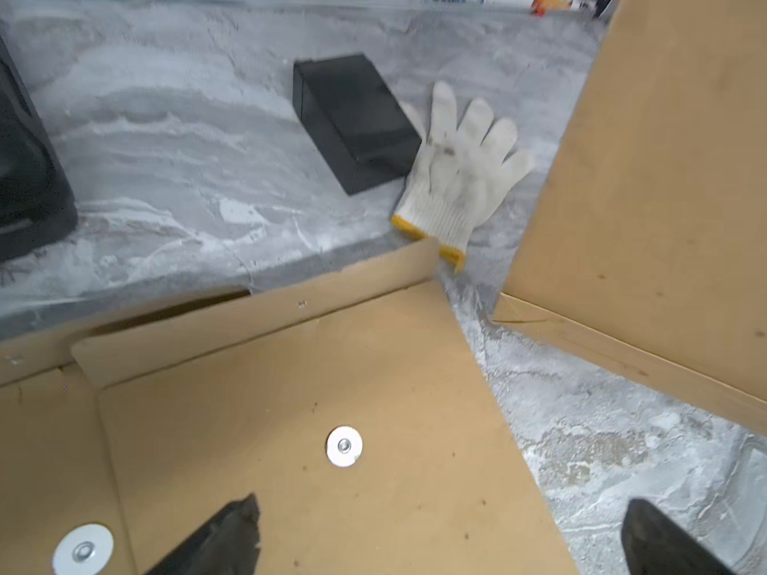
**Question:** What's the length of the vector from the white glove seen at column 461, row 180 to the small black box seen at column 354, row 120? Answer in a sentence.
**Answer:** Going straight from the white glove seen at column 461, row 180 to the small black box seen at column 354, row 120 covers 122 mm.

**Question:** What width must the gripper clear to close on the small black box seen at column 354, row 120? Answer in a sentence.
**Answer:** Side to side, the width of the small black box seen at column 354, row 120 is about 81 mm.

**Question:** How far from the camera would you say the white glove seen at column 461, row 180 is? Answer in a sentence.
**Answer:** The distance between the lens and the white glove seen at column 461, row 180 is 402 mm.

